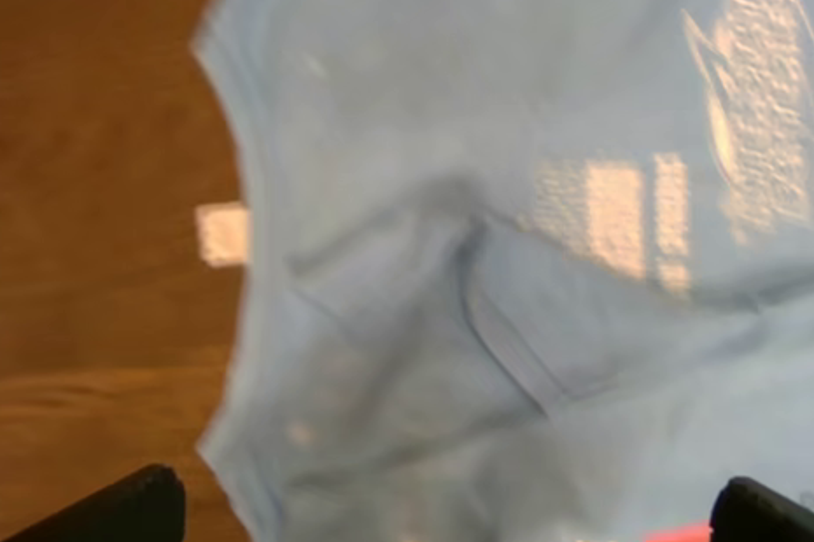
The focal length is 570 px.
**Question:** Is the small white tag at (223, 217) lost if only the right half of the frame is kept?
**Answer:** Yes.

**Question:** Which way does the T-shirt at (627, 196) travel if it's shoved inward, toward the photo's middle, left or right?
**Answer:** Left.

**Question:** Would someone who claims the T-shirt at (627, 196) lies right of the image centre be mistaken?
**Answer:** No.

